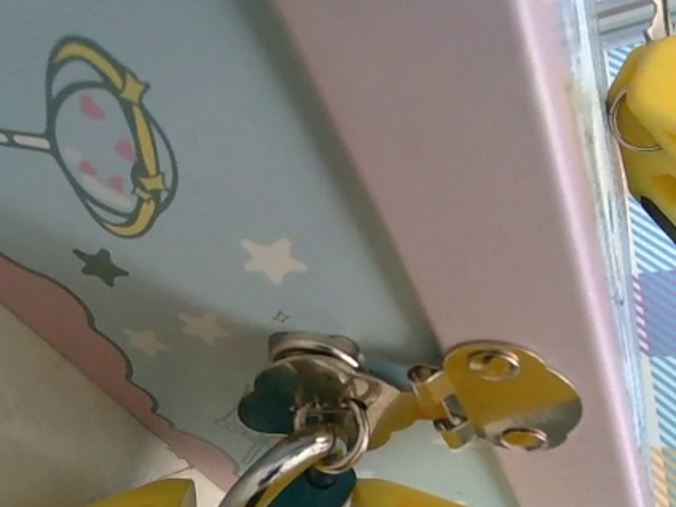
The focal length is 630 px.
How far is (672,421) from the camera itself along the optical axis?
64.1cm

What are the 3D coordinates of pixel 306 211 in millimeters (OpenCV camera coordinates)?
(-3, -4, 58)

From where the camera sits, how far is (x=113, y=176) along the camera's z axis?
5.9 cm

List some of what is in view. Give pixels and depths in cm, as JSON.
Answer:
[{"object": "metal hasp", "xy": [493, 394], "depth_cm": 7.0}]

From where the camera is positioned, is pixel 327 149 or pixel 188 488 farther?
pixel 188 488

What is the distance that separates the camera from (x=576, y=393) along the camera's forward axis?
0.225 feet

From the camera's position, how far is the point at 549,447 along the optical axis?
0.076 metres

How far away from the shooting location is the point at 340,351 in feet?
0.238

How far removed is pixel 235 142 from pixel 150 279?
0.081ft

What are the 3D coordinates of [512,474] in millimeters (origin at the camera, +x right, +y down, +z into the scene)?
(24, 31, 88)

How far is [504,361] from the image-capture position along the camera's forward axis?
66 millimetres

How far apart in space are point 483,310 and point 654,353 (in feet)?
2.225

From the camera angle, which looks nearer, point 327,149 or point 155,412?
point 327,149

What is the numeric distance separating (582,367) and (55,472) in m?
0.072

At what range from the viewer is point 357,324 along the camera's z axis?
0.069 meters

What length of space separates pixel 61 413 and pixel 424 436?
2.10 inches

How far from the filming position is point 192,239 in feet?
0.208

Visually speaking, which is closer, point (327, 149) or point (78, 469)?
point (327, 149)
